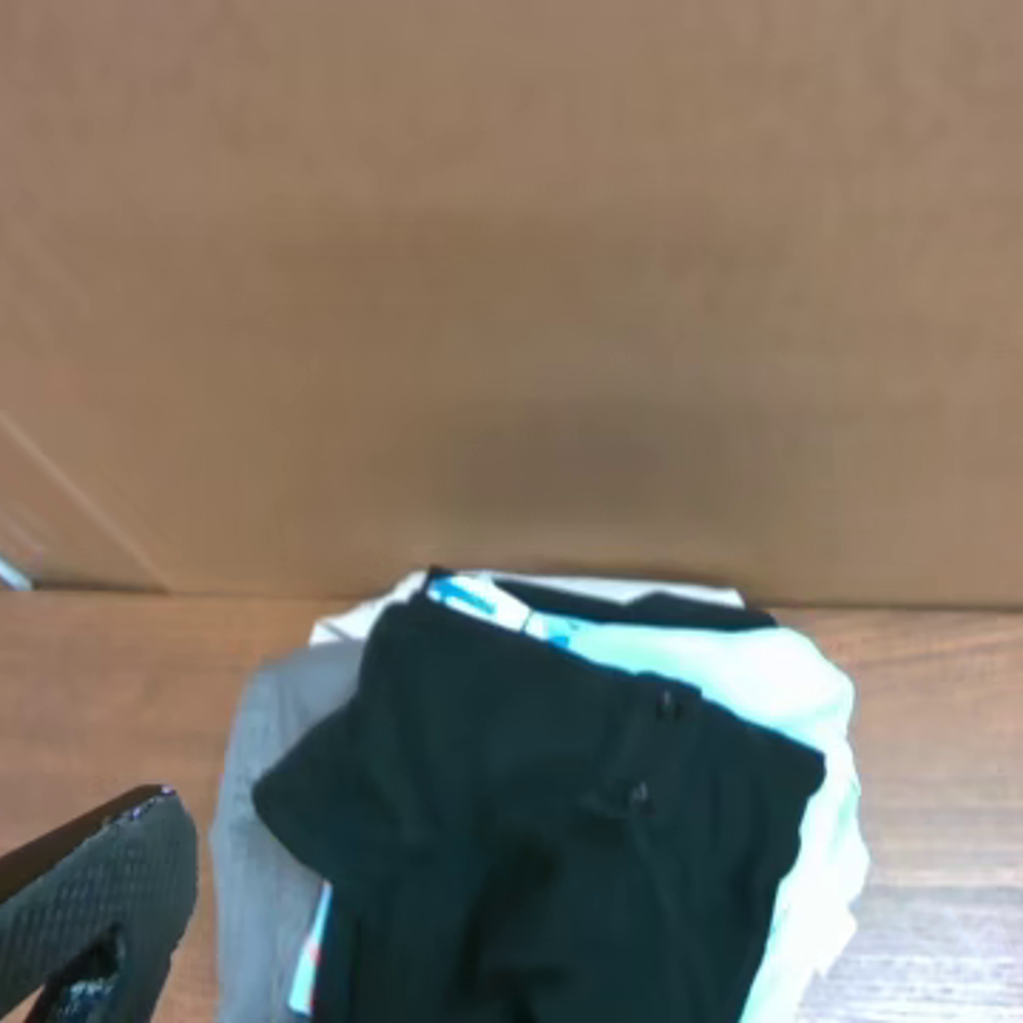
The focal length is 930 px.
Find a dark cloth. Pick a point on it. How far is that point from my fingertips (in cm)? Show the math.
Where the fingertips would meet: pixel (627, 840), depth ≈ 9.5 cm
Dark cloth: pixel (541, 814), depth ≈ 34.5 cm
Ahead = object depth − fingertip depth = 34.5 − 9.5 = 25.0 cm
Right of the fingertips ≈ -3.5 cm
Down from the fingertips ≈ 7.9 cm
Distance = √(ahead² + right² + down²) = √(25.0² + (-3.5)² + 7.9²) = 26.5 cm
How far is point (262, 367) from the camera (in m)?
0.405
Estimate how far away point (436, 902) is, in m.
0.353
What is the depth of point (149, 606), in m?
0.602
